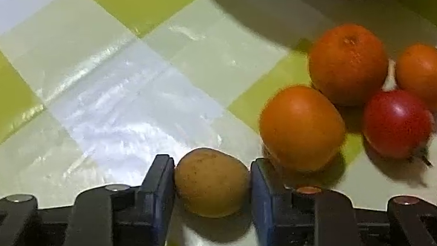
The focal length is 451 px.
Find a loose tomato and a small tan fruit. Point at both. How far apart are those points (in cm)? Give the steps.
Loose tomato: pixel (397, 123), depth ≈ 16.3 cm
Small tan fruit: pixel (212, 182), depth ≈ 14.4 cm
Gap in the image plane ≈ 7.3 cm
Depth gap = 16.3 - 14.4 = 1.9 cm
Straight-line distance = √(gap in the image plane² + depth gap²) = √(7.3² + 1.9²) = 7.5 cm
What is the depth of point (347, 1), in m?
0.23
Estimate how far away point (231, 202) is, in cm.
14.6
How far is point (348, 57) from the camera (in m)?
0.18
